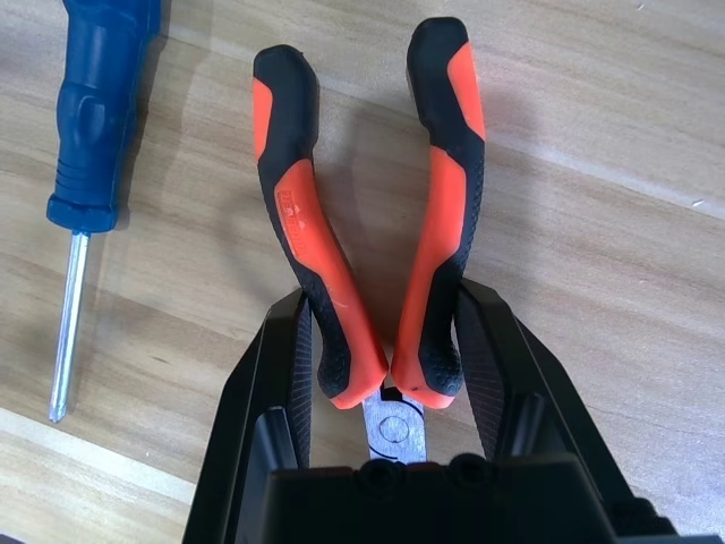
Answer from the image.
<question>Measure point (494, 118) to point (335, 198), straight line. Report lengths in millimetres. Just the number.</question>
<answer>50</answer>
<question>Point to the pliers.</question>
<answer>(431, 240)</answer>
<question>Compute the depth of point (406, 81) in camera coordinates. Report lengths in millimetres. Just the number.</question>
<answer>125</answer>
